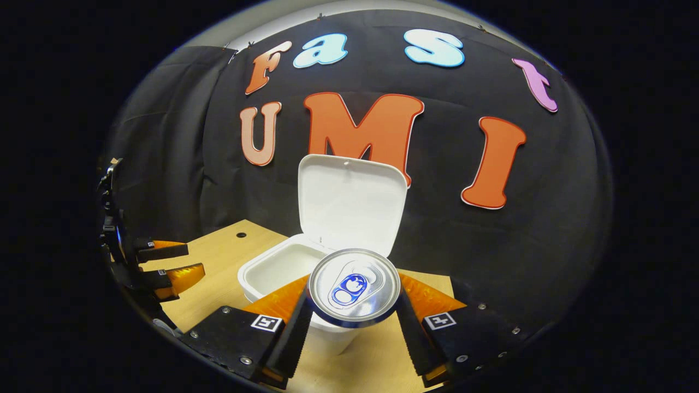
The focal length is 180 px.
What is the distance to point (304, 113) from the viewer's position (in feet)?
1.58

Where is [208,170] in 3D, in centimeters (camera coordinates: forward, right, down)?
(67.0, -73.6, -18.1)

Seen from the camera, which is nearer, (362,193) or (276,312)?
(276,312)

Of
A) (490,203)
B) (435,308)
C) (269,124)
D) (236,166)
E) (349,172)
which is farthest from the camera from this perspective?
(236,166)

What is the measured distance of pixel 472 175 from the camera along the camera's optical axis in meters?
0.38

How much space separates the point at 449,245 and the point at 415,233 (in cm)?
13.0

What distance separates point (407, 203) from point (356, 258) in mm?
399

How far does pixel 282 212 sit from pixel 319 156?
1.699 ft

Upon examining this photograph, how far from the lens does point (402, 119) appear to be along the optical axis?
387mm

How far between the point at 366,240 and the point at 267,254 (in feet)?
0.57

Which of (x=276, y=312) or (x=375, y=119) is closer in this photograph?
(x=276, y=312)

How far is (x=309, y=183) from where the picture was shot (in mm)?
303

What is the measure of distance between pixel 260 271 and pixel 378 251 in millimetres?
204

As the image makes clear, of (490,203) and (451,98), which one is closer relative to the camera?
(451,98)

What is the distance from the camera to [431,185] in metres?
0.44

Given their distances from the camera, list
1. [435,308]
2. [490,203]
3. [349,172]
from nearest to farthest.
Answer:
[435,308]
[349,172]
[490,203]

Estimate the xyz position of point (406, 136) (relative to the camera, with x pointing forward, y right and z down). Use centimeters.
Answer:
(40.5, 14.1, -18.7)

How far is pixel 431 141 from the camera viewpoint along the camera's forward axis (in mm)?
390

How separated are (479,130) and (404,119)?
20.5 cm

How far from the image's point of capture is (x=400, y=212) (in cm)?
25.5

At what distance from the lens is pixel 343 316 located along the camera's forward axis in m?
0.09

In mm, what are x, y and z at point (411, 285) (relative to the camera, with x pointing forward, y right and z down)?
(116, 47, 74)

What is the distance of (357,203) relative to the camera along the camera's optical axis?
0.28 m
